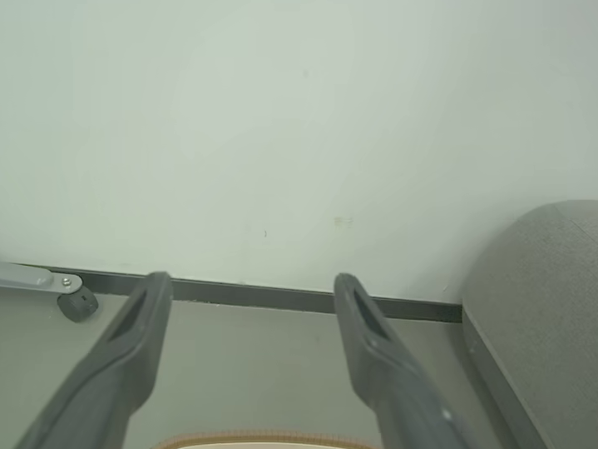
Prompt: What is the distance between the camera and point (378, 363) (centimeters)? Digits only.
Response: 9.8

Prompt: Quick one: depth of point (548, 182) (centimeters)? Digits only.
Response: 70.6

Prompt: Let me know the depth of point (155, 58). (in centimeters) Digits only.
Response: 53.8

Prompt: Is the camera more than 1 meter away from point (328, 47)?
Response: no

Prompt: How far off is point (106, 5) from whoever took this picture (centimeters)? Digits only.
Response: 49.9

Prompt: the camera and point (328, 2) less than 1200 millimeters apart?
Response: yes

